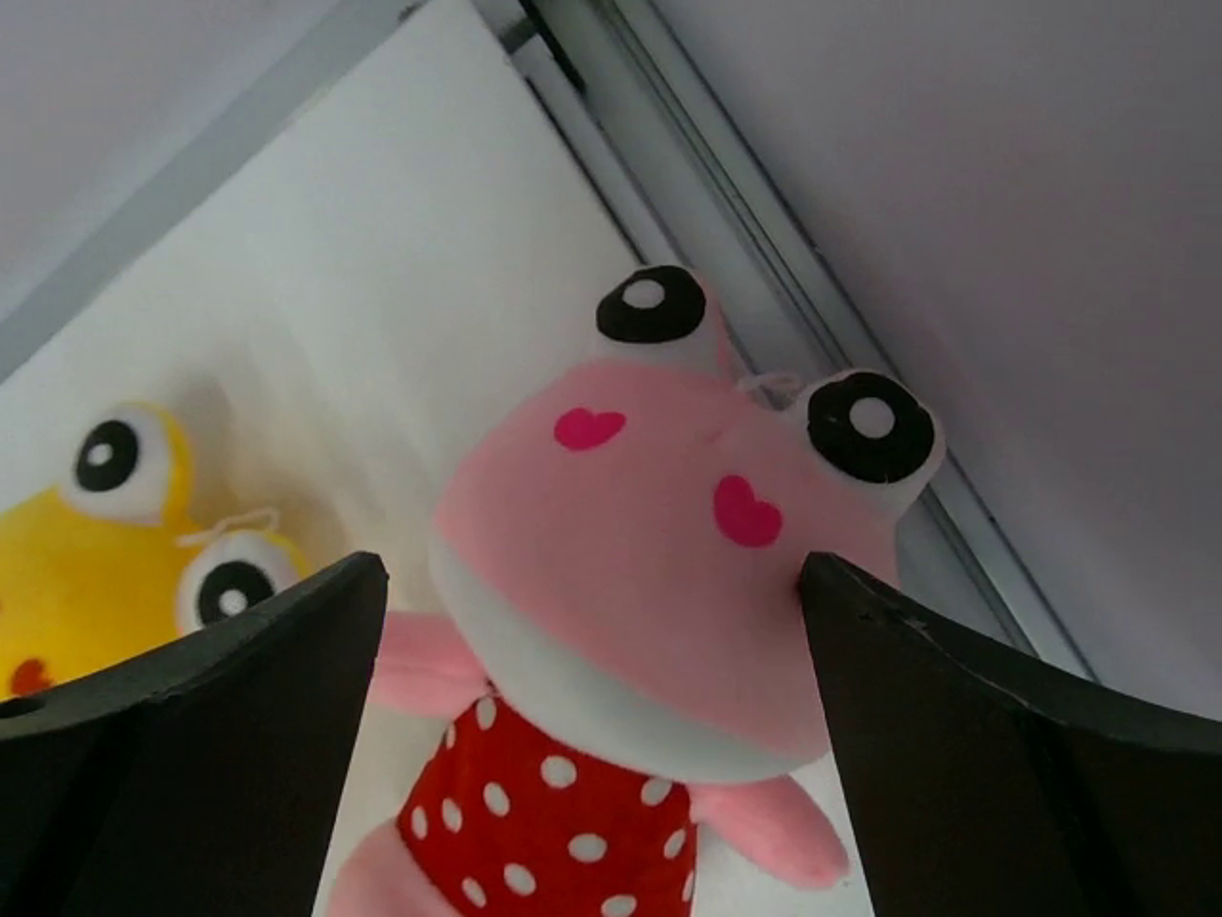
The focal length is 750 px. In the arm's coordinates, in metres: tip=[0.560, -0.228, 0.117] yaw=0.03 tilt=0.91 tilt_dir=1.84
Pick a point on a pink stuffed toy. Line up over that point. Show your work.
Pink stuffed toy: at (617, 660)
Going straight down, the gripper lands at: (592, 566)
Offset right in the picture ≈ 0.007 m
Offset up in the picture ≈ -0.017 m
Picture right, in the arm's axes = (cos(yaw), sin(yaw)) = (cos(0.03), sin(0.03)) = (1.000, 0.030)
Picture up, in the arm's axes = (-sin(yaw), cos(yaw)) = (-0.030, 1.000)
Move = offset right · picture right + offset up · picture up = 0.007 · (1.000, 0.030) + (-0.017) · (-0.030, 1.000) = (0.008, -0.017) m
New position = tip + move = (0.560, -0.228) + (0.008, -0.017) = (0.568, -0.245) m
Length of the move = √(0.008² + (-0.017)²) = 0.019 m
Lined up before moving (within 0.02 m)? 0.019 < 0.02, so yes
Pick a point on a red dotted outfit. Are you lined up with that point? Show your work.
Red dotted outfit: at (524, 826)
Going straight down, the gripper lands at: (592, 566)
Offset right in the picture ≈ -0.023 m
Offset up in the picture ≈ -0.065 m
Picture right, in the arm's axes = (cos(yaw), sin(yaw)) = (cos(0.03), sin(0.03)) = (1.000, 0.030)
Picture up, in the arm's axes = (-sin(yaw), cos(yaw)) = (-0.030, 1.000)
Move = offset right · picture right + offset up · picture up = -0.023 · (1.000, 0.030) + (-0.065) · (-0.030, 1.000) = (-0.021, -0.066) m
New position = tip + move = (0.560, -0.228) + (-0.021, -0.066) = (0.539, -0.294) m
Length of the move = √((-0.021)² + (-0.066)²) = 0.069 m
Lined up (within 0.02 m)? 0.069 ≥ 0.02, so no
